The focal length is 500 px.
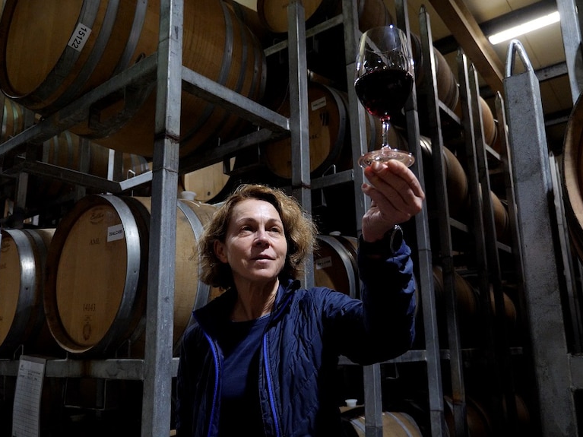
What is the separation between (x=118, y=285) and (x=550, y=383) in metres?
1.70

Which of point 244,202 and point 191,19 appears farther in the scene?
point 191,19

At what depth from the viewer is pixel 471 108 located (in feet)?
17.8

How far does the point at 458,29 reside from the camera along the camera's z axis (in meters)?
5.97

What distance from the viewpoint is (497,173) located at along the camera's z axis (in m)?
6.41

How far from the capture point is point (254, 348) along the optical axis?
62.0 inches

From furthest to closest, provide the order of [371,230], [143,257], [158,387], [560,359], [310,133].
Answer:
1. [310,133]
2. [143,257]
3. [158,387]
4. [560,359]
5. [371,230]

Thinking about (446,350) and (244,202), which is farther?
(446,350)

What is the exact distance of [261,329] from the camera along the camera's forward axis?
1.64m

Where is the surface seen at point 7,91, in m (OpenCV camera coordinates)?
(-1.44, -0.65, 2.58)

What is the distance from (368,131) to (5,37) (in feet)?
7.36

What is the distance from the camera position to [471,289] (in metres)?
5.13

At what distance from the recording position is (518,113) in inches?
67.0

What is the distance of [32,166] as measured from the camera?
3.01 metres

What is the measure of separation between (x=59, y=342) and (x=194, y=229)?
844 millimetres

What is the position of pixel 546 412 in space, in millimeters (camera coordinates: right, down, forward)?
(769, 583, 1503)

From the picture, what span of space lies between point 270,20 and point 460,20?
3091mm

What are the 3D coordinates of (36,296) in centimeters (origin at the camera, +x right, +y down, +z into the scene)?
(-143, 44, 283)

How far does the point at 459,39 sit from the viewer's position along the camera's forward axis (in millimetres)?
6185

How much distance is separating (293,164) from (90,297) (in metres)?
1.22

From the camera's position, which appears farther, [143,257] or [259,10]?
[259,10]

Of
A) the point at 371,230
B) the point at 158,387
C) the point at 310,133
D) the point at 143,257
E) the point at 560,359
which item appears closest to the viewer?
the point at 371,230

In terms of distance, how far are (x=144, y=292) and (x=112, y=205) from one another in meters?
0.43
